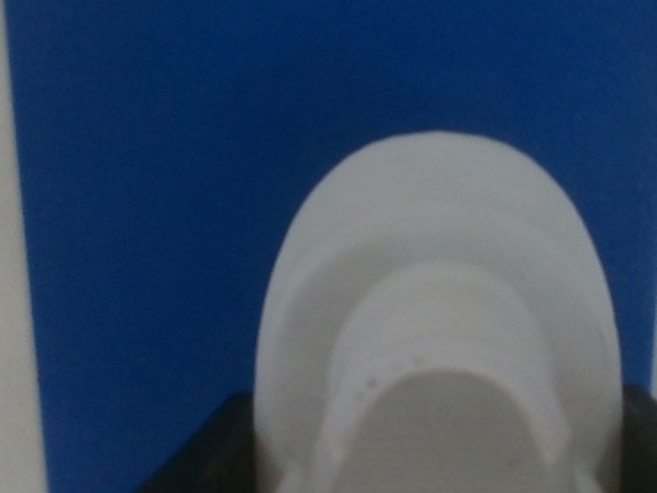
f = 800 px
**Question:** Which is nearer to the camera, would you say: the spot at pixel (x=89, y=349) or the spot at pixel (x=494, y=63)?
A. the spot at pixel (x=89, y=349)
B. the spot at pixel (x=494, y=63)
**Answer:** B

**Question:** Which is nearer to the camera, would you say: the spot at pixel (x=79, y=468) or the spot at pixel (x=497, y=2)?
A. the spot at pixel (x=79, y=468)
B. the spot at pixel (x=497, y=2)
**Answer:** B

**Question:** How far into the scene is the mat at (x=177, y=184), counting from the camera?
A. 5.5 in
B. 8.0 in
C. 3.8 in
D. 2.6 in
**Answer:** A

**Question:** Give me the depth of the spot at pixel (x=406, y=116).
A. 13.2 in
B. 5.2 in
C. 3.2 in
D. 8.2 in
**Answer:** B

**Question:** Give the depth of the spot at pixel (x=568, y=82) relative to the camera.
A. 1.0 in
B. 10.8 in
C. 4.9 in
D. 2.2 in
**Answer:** C

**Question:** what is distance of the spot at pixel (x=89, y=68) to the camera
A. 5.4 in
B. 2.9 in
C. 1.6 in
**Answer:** A

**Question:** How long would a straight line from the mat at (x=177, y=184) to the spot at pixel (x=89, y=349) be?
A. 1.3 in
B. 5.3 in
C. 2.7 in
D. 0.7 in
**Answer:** A

